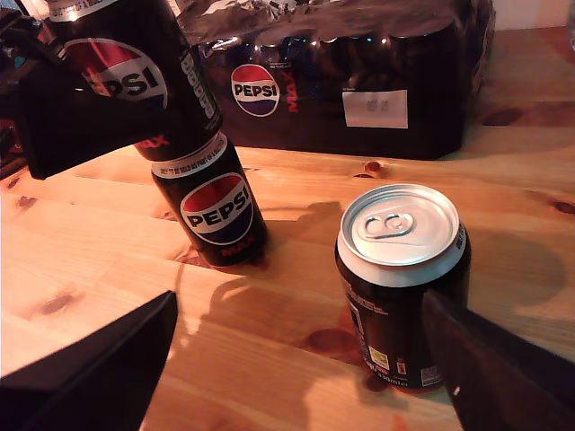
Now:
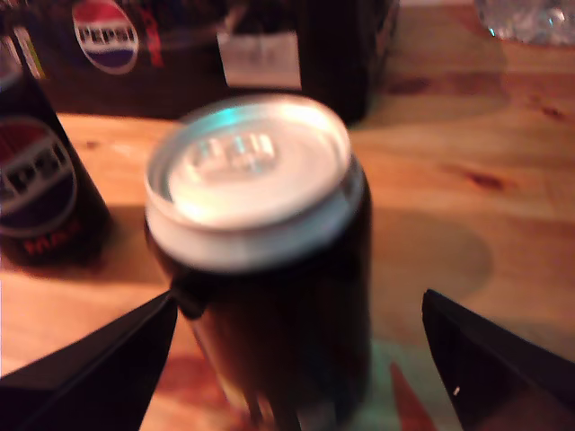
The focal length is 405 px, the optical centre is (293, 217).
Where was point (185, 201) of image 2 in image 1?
[363, 247]
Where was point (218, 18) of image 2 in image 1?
[344, 80]
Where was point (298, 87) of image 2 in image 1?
[406, 128]
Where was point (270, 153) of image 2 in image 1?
[410, 222]
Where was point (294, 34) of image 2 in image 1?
[404, 90]
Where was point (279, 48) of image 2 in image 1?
[392, 100]
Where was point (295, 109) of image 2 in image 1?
[421, 190]
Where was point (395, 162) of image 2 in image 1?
[487, 190]
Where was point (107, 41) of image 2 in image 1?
[255, 95]
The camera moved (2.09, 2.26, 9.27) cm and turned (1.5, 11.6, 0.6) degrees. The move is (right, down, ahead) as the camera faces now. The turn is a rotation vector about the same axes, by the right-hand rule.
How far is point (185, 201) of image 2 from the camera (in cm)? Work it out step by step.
Same point in image 1: (363, 247)
Lens distortion: small
Corrected for the turn = (363, 247) rotated by (-1.5, -11.6, -0.6) degrees = (281, 257)
Shift in x = 281 - 185 = 96 px
Pixels from centre = 281 - 293 = -12 px
Depth = (focal length × move right - pixels from centre × move ahead) / shift = (405 × 2.09 - (-12) × 9.27) / 96 = (846.45 - (-111.24)) / 96 = 957.69 / 96 = 10.0 cm
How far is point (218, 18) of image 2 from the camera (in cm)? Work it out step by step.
Same point in image 1: (344, 80)
Lens distortion: small
Corrected for the turn = (344, 80) rotated by (-1.5, -11.6, -0.6) degrees = (260, 92)
Shift in y = 92 - 18 = 74 px
Pixels from centre = 92 - 217 = -125 px
Depth = (focal length × move down - pixels from centre × move ahead) / shift = (405 × 2.26 - (-125) × 9.27) / 74 = (915.3 - (-1158.75)) / 74 = 2074.05 / 74 = 28.0 cm
